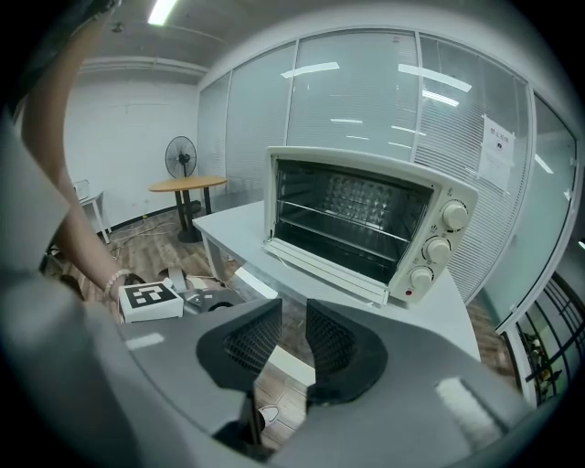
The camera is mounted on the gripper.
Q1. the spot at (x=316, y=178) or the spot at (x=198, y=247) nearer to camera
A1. the spot at (x=316, y=178)

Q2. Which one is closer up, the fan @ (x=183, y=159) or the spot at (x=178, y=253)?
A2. the spot at (x=178, y=253)

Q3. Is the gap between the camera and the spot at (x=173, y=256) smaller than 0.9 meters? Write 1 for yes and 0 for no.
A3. 0

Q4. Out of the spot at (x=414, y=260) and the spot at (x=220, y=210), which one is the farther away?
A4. the spot at (x=220, y=210)

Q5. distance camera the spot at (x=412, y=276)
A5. 0.21 meters

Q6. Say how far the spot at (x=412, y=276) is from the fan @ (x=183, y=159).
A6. 3.20 meters

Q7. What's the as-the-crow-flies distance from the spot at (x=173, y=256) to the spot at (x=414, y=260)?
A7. 1.99 meters

